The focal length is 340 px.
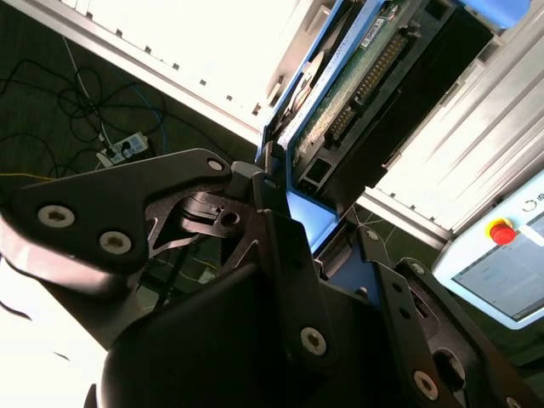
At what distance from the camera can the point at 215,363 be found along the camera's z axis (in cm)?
6.1

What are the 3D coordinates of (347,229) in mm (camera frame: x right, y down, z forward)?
(31, 11, 135)

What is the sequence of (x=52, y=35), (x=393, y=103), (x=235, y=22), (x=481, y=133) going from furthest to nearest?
(x=52, y=35) → (x=481, y=133) → (x=235, y=22) → (x=393, y=103)

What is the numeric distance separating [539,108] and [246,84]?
37.9 cm

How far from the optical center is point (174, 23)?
412mm

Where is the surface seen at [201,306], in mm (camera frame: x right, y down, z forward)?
(-14, 22, 70)

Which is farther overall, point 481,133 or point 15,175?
point 15,175

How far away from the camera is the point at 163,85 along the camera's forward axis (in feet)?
1.472

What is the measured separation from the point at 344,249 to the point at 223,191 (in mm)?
53

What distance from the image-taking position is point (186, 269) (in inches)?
65.65

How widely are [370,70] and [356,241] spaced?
0.202ft

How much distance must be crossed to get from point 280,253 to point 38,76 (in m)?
1.577

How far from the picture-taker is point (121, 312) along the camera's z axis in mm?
68

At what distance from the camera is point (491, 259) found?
20.09 inches

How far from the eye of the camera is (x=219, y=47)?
1.384 ft

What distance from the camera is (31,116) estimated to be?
135.9cm

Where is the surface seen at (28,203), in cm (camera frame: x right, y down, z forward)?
(-4.9, 0.0, 6.7)

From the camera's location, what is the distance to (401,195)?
507 millimetres

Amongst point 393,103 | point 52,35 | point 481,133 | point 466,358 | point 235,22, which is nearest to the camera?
point 466,358

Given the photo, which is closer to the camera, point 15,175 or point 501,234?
point 501,234

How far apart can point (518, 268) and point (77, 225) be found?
624 millimetres

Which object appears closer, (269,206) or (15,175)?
(269,206)

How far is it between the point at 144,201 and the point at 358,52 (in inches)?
4.01
